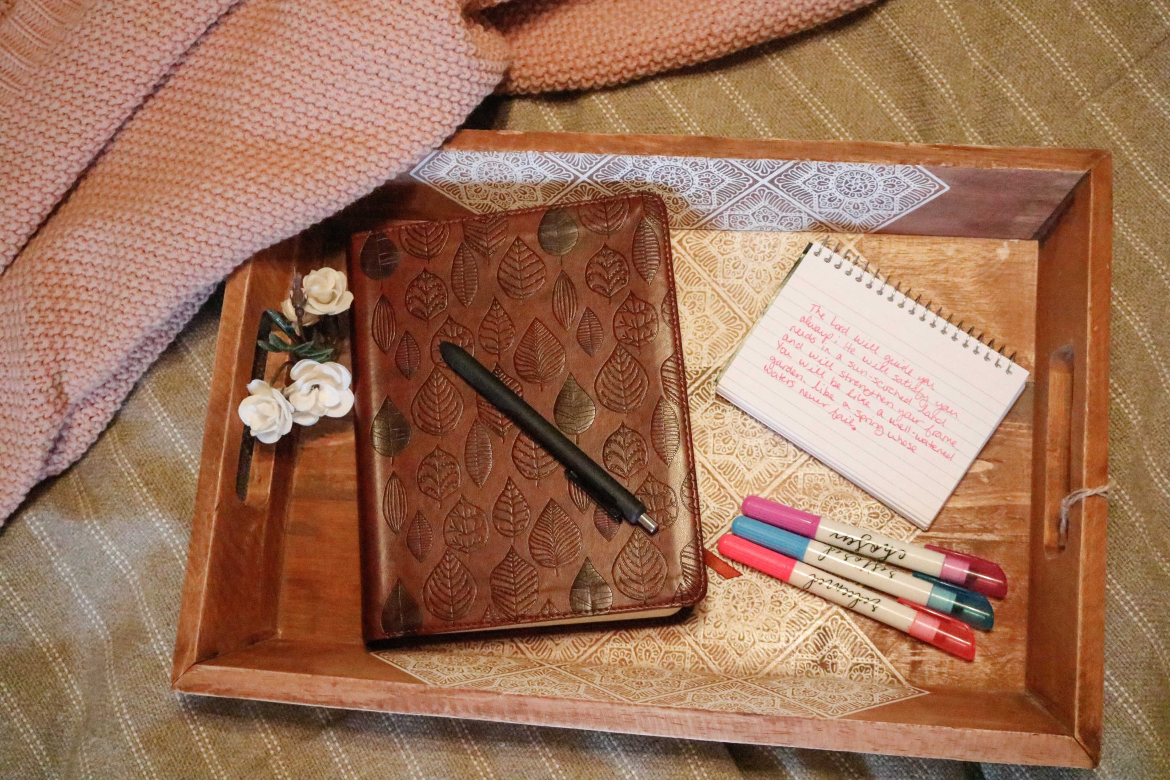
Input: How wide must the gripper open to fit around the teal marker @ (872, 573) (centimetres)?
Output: 1.3 cm
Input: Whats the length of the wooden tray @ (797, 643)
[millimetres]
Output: 473 mm
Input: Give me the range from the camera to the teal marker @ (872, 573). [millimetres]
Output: 480 mm
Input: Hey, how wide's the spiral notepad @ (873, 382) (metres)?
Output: 0.136 m
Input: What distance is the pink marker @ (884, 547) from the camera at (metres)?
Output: 0.481 m
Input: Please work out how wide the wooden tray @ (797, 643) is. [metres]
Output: 0.313 m
